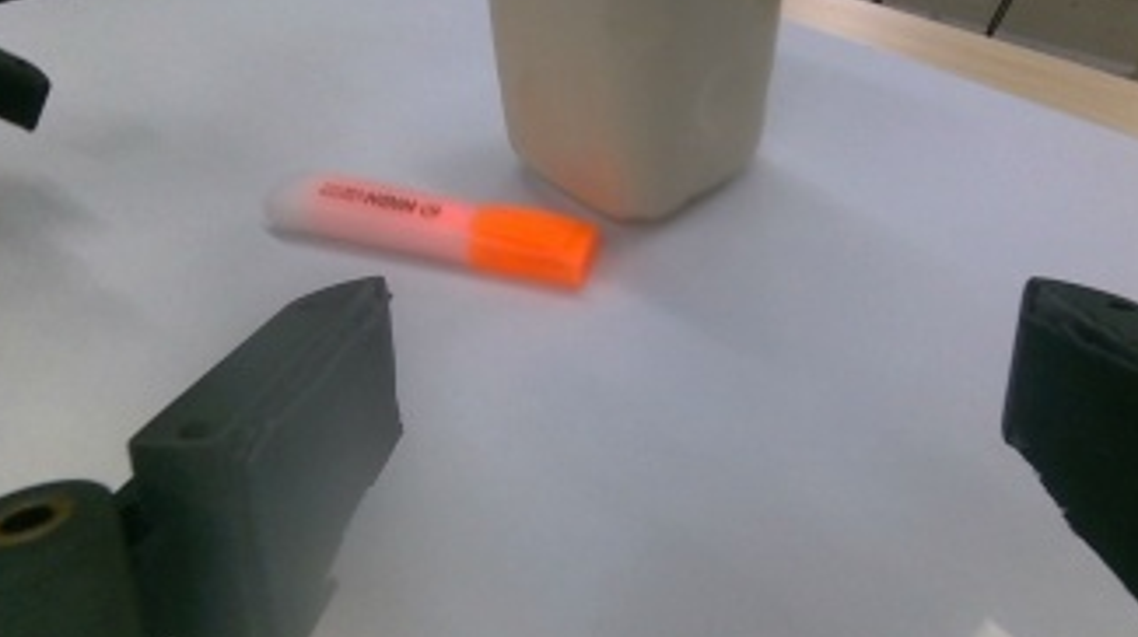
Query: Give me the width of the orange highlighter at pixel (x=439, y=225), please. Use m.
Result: ~0.022 m
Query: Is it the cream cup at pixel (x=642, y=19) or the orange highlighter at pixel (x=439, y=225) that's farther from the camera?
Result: the orange highlighter
